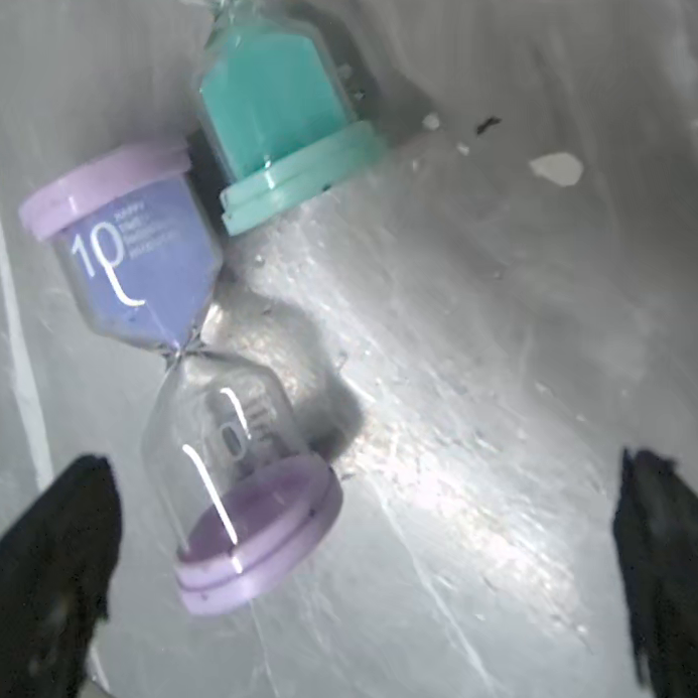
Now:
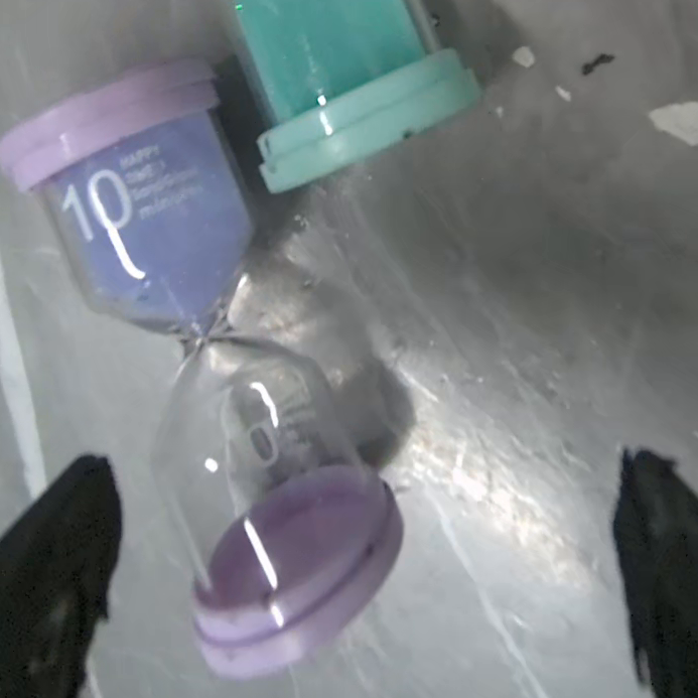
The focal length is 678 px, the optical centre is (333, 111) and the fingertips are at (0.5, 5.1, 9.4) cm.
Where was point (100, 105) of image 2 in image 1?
[99, 173]
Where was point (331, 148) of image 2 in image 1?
[273, 199]
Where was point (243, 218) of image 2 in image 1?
[212, 255]
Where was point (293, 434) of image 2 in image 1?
[257, 433]
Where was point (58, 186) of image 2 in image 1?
[67, 237]
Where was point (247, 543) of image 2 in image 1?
[217, 514]
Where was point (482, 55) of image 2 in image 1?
[398, 122]
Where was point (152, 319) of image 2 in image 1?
[140, 338]
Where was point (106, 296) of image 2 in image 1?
[104, 320]
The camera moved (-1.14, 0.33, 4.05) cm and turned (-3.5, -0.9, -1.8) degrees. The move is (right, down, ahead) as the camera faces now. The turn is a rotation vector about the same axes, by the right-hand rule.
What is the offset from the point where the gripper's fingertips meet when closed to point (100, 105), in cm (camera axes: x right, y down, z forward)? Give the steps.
Match in image 1: (99, 173)
Lens distortion: small, but non-square pixels can throw off triangulation
Depth by eye ≈ 12.0 cm
Right of the camera = (x - centre x) × depth / focal length = (100 - 333) × 12.0 / 678 = -4.1 cm
Down from the camera = (y - centre y) × depth / focal length = (105 - 111) × 12.0 / 678 = -0.1 cm
Offset = (right, down, depth) - fingertips = (-4.1, -0.1, 12.0) - (0.5, 5.1, 9.4) = (-4.6, -5.2, 2.6) cm
Between the fingers? no
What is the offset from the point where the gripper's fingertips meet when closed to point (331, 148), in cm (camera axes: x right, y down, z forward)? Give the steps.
Match in image 1: (273, 199)
Lens distortion: small
Corrected for the turn = (273, 199) rotated by (3.5, 0.9, 1.8) degrees = (282, 155)
Parallax in x = 282 - 331 = -49 px
Pixels from centre = 282 - 333 = -51 px
Depth = (focal length × move right - pixels from centre × move ahead) / parallax = (678 × (-1.14) - (-51) × 4.05) / (-49) = (-772.92 - (-206.55)) / (-49) = -566.37 / (-49) = 11.6 cm
Right of the camera = (x - centre x) × depth / focal length = (331 - 333) × 11.6 / 678 = 0.0 cm
Down from the camera = (y - centre y) × depth / focal length = (148 - 111) × 11.6 / 678 = 0.6 cm
Offset = (right, down, depth) - fingertips = (0.0, 0.6, 11.6) - (0.5, 5.1, 9.4) = (-0.5, -4.5, 2.2) cm
Between the fingers? no
